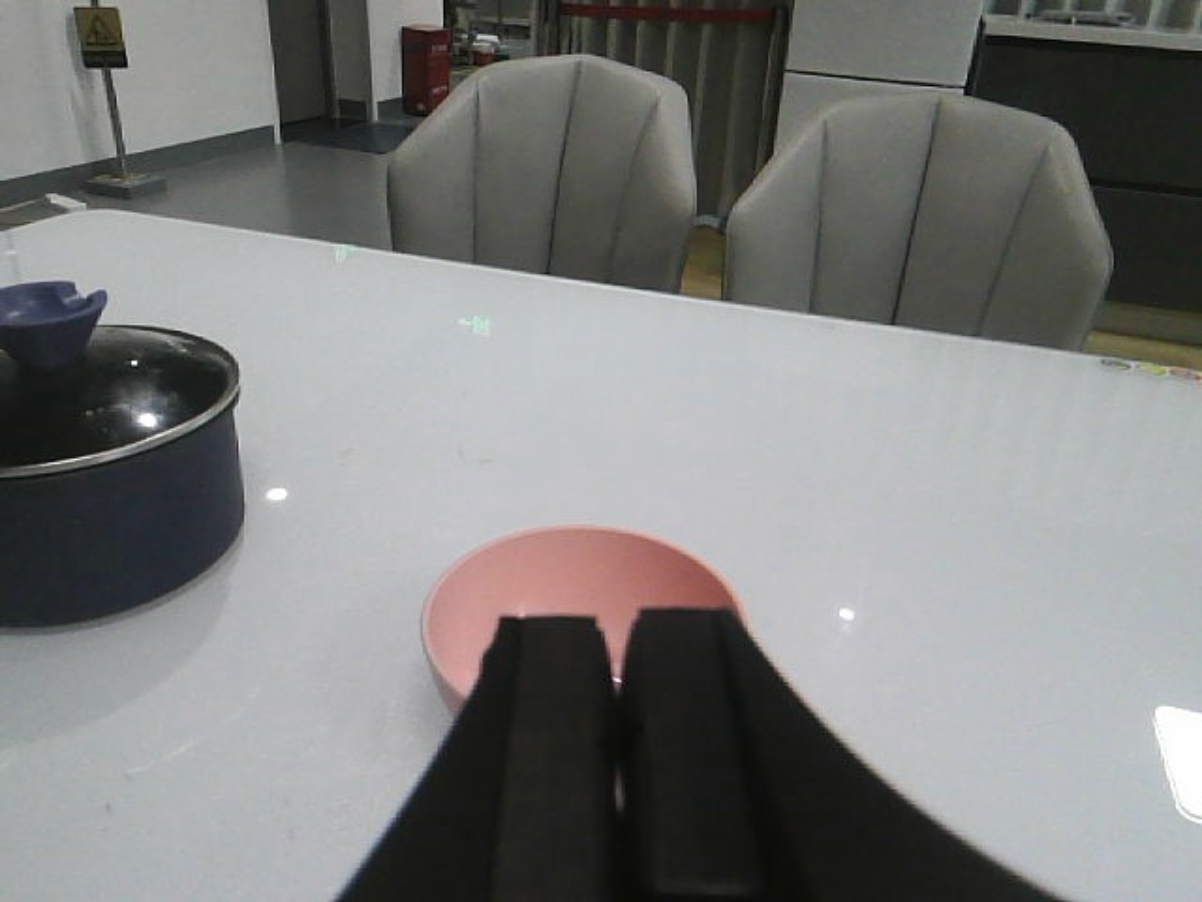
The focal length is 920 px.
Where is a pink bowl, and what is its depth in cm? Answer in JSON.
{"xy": [594, 572], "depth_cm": 44.6}
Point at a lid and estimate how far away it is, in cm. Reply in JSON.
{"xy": [115, 395], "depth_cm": 46.8}
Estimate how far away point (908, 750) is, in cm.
41.0
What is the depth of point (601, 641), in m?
0.103
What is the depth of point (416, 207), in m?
1.393
